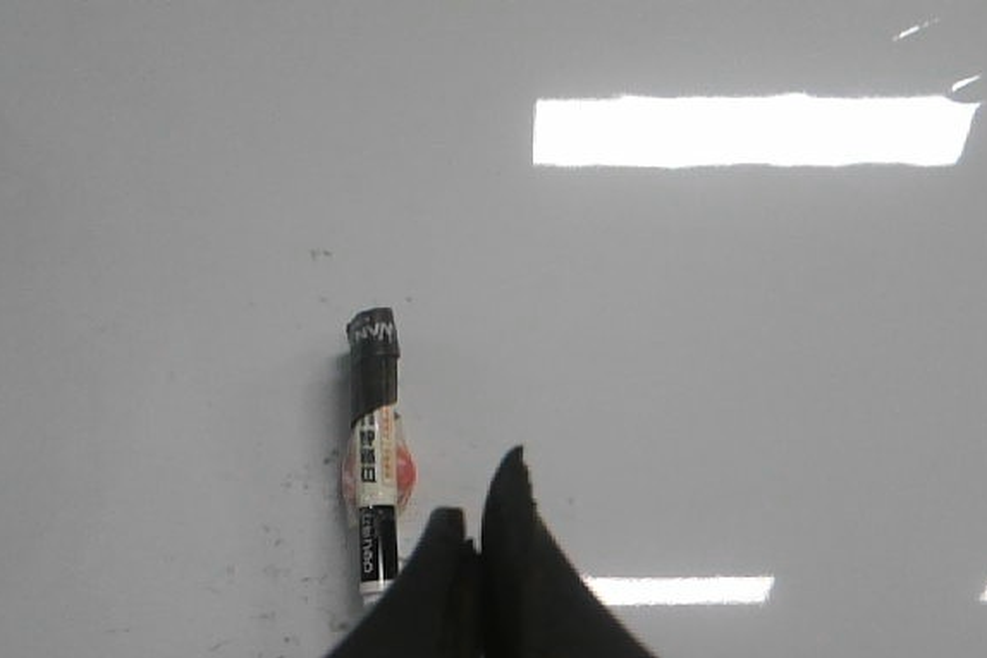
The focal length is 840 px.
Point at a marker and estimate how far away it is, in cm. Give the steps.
Position in the image: (377, 471)
Edges: (346, 456), (410, 456)
Size in pixels = 410 - 346 = 64 px
Actual size ≈ 2.6 cm
Distance from the camera = focal length × actual size / size in pixels = 840 × 2.6 / 64 = 34.1 cm
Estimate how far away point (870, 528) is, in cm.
35.9
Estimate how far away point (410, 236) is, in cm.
38.6
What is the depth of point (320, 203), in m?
0.388
